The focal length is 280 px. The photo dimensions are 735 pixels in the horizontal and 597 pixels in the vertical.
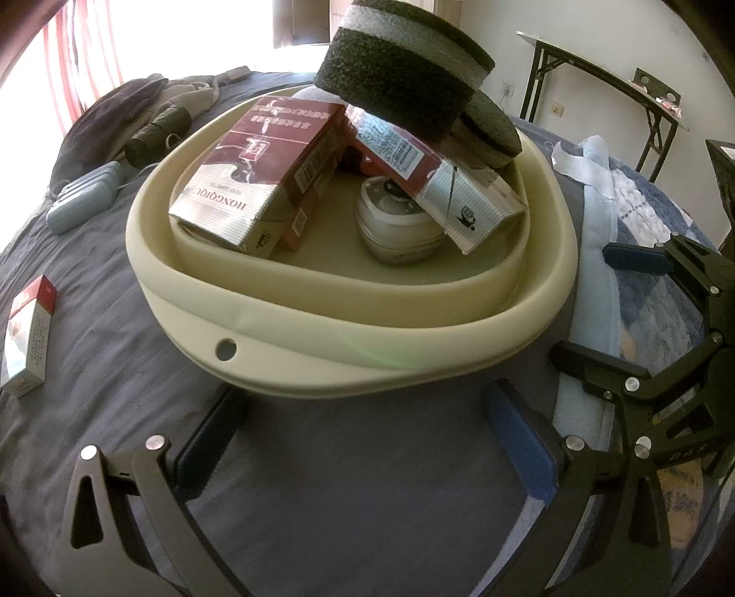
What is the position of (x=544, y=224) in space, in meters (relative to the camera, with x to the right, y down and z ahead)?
(0.092, -0.039, 0.123)

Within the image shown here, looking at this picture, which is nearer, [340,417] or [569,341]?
[340,417]

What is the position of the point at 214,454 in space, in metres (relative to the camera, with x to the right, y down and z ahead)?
(-0.052, 0.052, 0.074)

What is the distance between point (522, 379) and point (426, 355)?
8.0cm

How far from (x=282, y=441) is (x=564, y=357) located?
13.6 centimetres

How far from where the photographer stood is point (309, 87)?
0.503ft

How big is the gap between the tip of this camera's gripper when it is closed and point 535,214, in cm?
12.5

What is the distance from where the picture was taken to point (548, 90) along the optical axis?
1.001 metres

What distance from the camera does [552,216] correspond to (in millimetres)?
121

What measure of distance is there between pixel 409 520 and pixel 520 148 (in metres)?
0.214

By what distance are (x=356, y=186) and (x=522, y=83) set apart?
67.80 inches

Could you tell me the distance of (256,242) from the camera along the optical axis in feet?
0.313

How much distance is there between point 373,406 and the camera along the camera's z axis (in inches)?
4.33

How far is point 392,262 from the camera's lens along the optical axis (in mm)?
122

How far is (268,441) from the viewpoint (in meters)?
0.099

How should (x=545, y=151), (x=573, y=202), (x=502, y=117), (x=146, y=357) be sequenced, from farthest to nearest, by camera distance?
1. (x=545, y=151)
2. (x=573, y=202)
3. (x=502, y=117)
4. (x=146, y=357)

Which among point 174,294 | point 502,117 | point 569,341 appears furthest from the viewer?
point 502,117

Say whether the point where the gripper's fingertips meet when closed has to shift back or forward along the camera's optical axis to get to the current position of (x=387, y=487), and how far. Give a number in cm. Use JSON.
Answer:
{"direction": "back", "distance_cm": 3.9}

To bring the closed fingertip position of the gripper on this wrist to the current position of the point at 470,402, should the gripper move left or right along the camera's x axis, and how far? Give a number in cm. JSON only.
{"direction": "right", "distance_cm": 4.5}

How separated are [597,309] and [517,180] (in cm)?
9.7

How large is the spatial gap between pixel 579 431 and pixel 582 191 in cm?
23.2

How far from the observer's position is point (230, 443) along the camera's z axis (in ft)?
0.314

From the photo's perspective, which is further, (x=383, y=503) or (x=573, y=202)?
(x=573, y=202)

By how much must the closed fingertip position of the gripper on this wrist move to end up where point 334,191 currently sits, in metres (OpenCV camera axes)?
(-0.018, -0.093, 0.013)

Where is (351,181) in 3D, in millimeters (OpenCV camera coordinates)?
(-9, -66, 147)

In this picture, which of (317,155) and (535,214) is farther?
(535,214)

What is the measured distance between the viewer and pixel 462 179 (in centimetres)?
9.4
